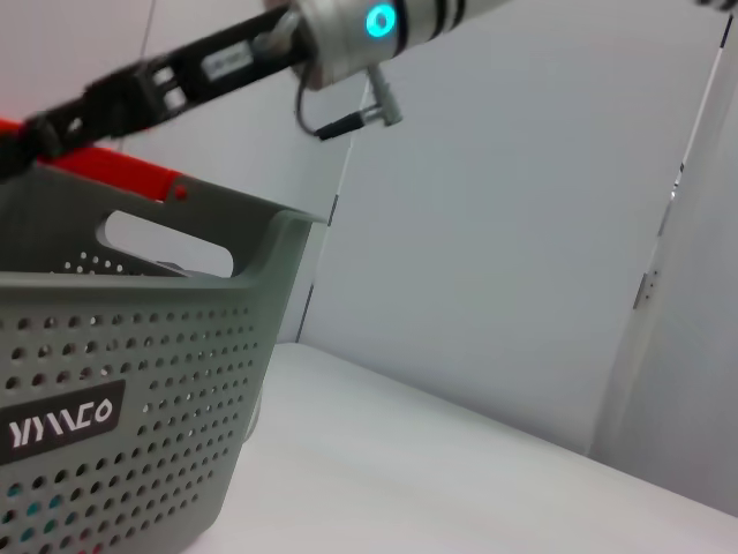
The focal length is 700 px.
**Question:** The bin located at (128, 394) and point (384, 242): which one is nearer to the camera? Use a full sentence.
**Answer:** Of point (384, 242) and the bin located at (128, 394), the one nearer the lens is the bin located at (128, 394).

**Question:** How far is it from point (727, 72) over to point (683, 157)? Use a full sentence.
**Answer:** In the real scene, point (727, 72) and point (683, 157) are separated by 10cm, point to point.

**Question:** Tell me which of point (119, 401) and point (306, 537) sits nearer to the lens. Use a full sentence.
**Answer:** Of point (306, 537) and point (119, 401), the one nearer the lens is point (119, 401).

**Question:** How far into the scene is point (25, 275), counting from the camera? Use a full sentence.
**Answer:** From the viewpoint of this photo, point (25, 275) is 22cm away.

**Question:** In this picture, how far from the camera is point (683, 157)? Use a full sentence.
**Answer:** The camera sees point (683, 157) at a depth of 79cm.

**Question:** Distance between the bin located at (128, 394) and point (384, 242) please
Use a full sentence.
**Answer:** The straight-line distance between the bin located at (128, 394) and point (384, 242) is 65cm.

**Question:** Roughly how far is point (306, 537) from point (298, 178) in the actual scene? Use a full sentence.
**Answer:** The Euclidean distance from point (306, 537) to point (298, 178) measures 48cm.

